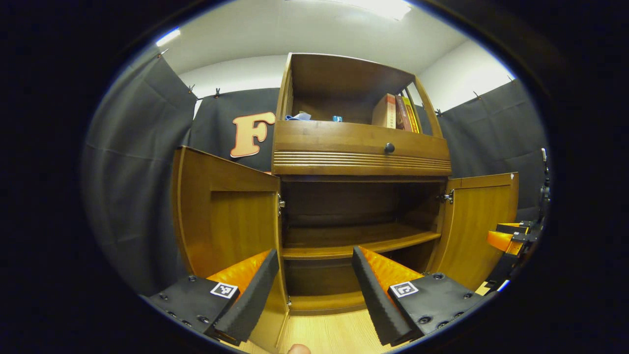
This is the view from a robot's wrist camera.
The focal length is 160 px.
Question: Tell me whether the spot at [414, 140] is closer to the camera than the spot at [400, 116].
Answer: Yep

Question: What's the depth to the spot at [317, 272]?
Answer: 61.7 cm

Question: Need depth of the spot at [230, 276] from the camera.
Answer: 7.9 cm

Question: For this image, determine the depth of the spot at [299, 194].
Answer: 68.6 cm

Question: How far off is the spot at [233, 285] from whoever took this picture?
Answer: 6.7 cm

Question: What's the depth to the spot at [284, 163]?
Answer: 35.4 cm

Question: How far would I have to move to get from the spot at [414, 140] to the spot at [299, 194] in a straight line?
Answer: 51.6 cm

